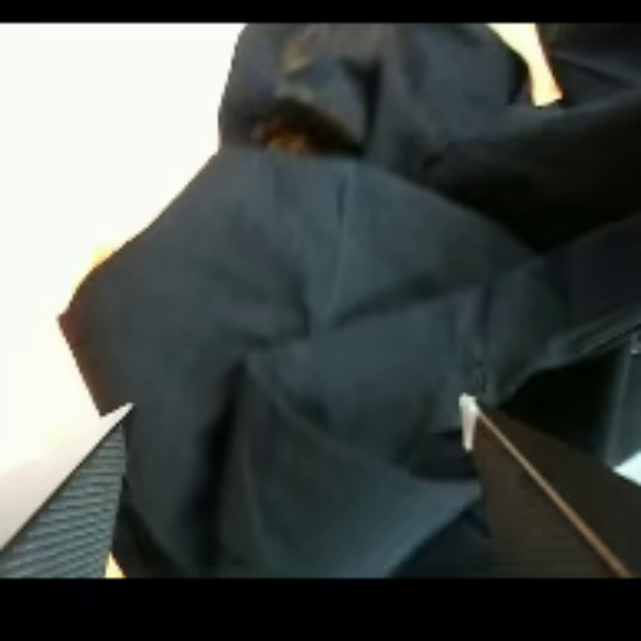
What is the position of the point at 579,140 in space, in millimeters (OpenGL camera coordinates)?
(116, 81, -360)

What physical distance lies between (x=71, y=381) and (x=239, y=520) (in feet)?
0.30

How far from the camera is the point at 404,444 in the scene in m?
0.34

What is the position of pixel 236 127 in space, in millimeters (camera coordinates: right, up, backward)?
(-40, 92, -375)

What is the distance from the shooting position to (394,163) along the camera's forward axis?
0.40m

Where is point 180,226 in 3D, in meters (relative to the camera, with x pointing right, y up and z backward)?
(-0.060, 0.040, -0.336)

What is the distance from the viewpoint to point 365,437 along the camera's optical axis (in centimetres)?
33.7

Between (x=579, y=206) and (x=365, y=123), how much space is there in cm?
11.0

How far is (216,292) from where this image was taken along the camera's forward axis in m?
0.33

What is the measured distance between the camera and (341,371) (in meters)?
0.34

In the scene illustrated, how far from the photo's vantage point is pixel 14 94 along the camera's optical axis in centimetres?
32.1

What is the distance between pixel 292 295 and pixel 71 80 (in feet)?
0.43

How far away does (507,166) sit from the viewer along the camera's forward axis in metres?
0.38

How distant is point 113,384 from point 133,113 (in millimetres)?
123

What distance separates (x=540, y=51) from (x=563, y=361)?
0.739ft

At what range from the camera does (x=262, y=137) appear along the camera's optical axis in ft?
1.25

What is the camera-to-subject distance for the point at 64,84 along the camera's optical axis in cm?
33.4

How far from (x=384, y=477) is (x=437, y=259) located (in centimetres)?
10.9
